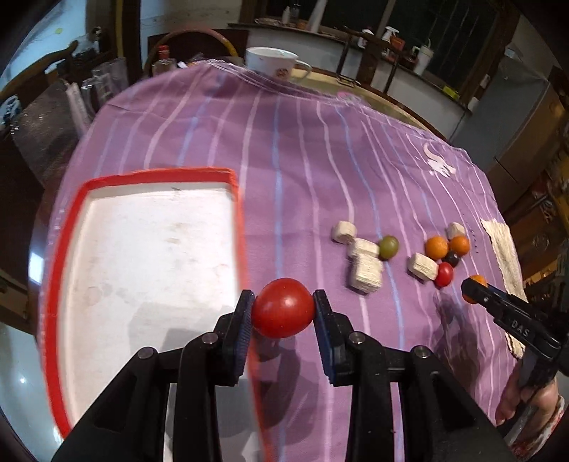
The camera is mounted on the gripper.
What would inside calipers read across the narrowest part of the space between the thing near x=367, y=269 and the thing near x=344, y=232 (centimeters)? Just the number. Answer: 2.6
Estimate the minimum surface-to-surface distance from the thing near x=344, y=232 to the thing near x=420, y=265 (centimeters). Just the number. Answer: 8.0
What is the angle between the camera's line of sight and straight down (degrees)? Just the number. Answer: 33
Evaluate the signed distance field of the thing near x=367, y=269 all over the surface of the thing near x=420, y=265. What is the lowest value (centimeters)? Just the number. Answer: 6.0
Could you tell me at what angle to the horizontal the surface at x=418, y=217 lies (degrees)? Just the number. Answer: 0
